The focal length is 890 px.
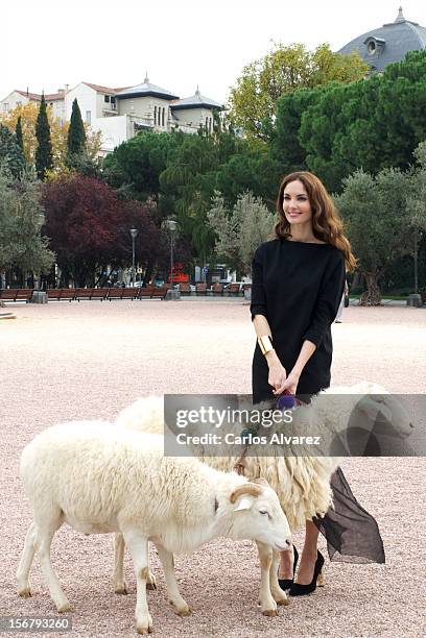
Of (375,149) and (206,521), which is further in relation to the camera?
(375,149)

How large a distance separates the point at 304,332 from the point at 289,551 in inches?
49.3

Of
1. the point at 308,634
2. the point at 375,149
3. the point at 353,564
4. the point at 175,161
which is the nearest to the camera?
the point at 308,634

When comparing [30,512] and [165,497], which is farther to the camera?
[30,512]

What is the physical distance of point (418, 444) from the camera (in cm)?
903

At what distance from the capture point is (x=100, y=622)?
4320 mm

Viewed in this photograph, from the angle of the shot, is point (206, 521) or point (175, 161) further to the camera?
point (175, 161)

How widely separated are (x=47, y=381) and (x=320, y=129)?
38936 millimetres

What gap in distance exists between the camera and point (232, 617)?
442 cm

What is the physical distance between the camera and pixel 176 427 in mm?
4750

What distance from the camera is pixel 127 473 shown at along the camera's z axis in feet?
14.2

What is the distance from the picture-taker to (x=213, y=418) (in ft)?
15.4

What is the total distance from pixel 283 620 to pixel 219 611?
33cm

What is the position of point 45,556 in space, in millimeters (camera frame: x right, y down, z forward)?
(-832, 1180, 4434)

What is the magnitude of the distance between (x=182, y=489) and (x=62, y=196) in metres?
59.5

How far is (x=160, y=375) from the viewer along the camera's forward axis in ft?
47.6

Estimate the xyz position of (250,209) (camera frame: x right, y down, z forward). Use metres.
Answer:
(2.06, -6.13, 49.72)

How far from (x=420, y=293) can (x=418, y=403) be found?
37843 mm

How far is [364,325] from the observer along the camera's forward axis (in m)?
28.2

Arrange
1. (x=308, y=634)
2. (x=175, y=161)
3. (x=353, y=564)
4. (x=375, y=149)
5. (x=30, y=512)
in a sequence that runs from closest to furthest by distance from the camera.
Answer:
1. (x=308, y=634)
2. (x=353, y=564)
3. (x=30, y=512)
4. (x=375, y=149)
5. (x=175, y=161)

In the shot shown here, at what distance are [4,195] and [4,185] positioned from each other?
101cm

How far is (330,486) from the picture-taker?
4.87 meters

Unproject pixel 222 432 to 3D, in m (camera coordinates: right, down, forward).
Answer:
(0.05, 0.59, 4.67)
